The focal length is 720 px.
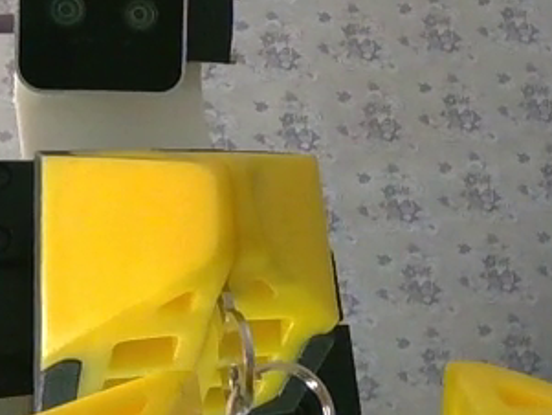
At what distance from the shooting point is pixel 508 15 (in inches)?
28.19

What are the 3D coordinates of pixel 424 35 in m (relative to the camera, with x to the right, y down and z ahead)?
(0.153, -0.176, 0.715)

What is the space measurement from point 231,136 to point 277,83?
0.231ft

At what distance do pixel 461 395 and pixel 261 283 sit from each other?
41 mm

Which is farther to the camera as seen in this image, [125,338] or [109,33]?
[109,33]

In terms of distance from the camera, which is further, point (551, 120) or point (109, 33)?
point (551, 120)

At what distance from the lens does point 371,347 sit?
724mm

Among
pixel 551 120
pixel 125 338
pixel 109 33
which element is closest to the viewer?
pixel 125 338

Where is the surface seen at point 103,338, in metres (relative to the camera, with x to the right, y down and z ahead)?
(-0.025, 0.019, 0.110)

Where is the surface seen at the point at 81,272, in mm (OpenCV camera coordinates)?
(-29, 9, 111)

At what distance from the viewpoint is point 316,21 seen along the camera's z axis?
28.04 inches

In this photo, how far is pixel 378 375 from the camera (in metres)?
0.725

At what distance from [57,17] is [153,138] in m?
0.036

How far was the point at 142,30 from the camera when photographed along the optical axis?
0.171m

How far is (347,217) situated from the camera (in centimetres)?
71.9

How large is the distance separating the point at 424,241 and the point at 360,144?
117 millimetres

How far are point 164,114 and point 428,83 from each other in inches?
22.83

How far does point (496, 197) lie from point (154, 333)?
2.155 ft

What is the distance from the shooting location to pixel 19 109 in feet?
0.532

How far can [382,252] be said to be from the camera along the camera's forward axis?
0.721 m

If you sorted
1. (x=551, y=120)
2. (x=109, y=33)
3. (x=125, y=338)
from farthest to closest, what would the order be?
1. (x=551, y=120)
2. (x=109, y=33)
3. (x=125, y=338)

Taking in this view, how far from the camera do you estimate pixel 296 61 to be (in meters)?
0.713
